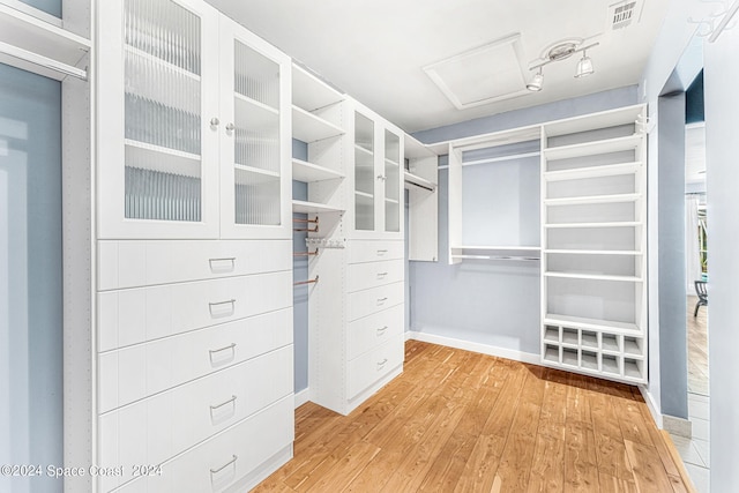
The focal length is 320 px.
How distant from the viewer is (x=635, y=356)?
2447 mm

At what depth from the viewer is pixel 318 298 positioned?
8.05ft

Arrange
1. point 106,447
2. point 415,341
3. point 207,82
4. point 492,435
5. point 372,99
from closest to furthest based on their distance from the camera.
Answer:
point 106,447 < point 207,82 < point 492,435 < point 372,99 < point 415,341

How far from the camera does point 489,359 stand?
3.34 metres

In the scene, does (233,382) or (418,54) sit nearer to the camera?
(233,382)

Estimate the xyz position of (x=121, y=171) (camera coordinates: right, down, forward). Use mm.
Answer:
(-905, -274, 1157)

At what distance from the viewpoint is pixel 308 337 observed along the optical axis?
8.30 feet

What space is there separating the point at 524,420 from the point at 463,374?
783mm

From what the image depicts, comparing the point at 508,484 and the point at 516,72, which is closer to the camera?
the point at 508,484

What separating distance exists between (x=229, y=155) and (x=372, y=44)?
1.35m

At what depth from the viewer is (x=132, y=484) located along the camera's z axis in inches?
46.0

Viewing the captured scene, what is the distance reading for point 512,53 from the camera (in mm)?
2254

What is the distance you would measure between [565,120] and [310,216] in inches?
91.7

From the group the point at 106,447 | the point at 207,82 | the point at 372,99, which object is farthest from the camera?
the point at 372,99

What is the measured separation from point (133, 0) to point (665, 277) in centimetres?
321

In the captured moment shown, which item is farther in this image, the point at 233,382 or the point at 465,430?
the point at 465,430

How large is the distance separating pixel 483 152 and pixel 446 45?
1516mm

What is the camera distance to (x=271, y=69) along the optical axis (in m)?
1.71

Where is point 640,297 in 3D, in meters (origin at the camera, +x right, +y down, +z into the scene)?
(2.18, 0.41, 2.54)

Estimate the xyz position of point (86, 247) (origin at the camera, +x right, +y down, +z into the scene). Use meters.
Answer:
(-1.02, 0.00, 1.14)

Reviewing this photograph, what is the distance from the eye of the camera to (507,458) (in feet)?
6.09

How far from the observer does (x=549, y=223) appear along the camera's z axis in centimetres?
308

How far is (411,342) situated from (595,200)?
2440 mm
